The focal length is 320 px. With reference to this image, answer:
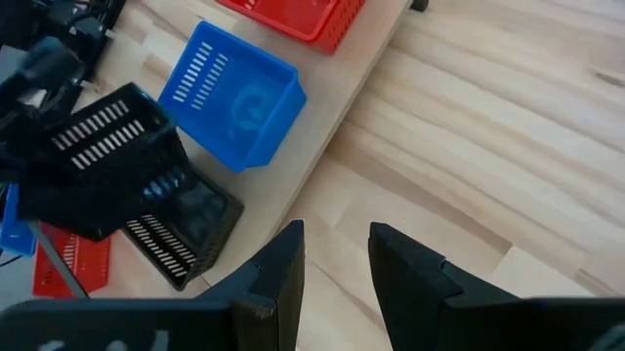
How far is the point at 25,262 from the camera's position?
0.658 m

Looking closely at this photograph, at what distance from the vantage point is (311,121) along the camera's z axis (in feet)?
1.139

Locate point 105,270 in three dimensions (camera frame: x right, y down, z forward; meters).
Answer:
(-0.332, 0.148, 0.512)

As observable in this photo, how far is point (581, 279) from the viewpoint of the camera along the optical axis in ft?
0.877

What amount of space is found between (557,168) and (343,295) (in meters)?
0.243

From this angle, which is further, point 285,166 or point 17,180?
point 285,166

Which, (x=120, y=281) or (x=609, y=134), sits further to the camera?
(x=120, y=281)

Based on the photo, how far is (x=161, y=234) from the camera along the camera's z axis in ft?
1.272

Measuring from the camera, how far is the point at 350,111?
378mm

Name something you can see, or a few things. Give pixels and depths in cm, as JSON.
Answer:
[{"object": "blue basket", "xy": [229, 93], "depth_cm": 39.5}, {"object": "shelf", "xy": [336, 102], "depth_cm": 33.8}, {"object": "held basket", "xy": [93, 160], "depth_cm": 28.5}]

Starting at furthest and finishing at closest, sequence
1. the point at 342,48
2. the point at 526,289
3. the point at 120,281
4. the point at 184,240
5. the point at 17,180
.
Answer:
1. the point at 120,281
2. the point at 184,240
3. the point at 342,48
4. the point at 526,289
5. the point at 17,180

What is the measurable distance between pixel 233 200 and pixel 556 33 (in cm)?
36.1

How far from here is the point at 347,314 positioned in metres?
0.346

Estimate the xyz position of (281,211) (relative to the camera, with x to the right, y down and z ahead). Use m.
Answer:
(-0.030, 0.034, 0.346)

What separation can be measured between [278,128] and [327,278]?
0.581 feet

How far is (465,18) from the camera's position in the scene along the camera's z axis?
1.107 feet

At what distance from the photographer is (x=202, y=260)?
13.17 inches

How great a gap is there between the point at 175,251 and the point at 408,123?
0.305 meters
